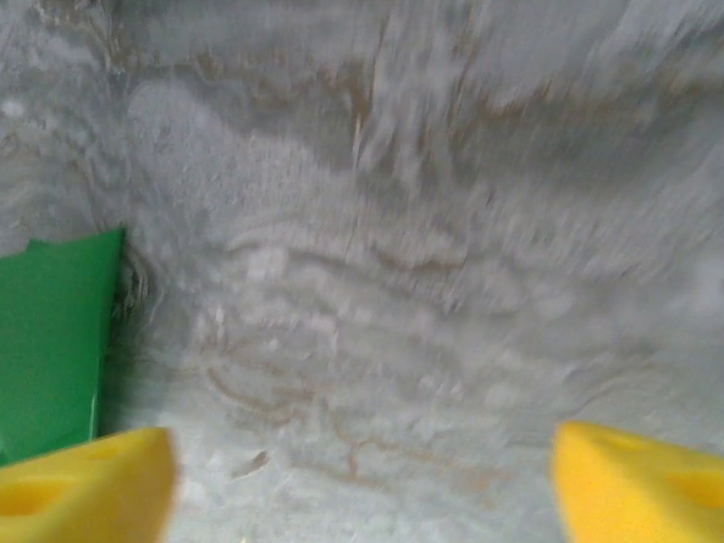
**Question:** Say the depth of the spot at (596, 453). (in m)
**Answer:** 0.079 m

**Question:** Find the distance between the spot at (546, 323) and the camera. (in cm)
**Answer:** 16.5 cm

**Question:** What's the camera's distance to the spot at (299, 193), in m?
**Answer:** 0.219 m

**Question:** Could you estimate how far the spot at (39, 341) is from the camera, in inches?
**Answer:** 9.6 in

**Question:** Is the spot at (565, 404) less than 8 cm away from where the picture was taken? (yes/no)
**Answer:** No

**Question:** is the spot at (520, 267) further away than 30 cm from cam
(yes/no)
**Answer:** No

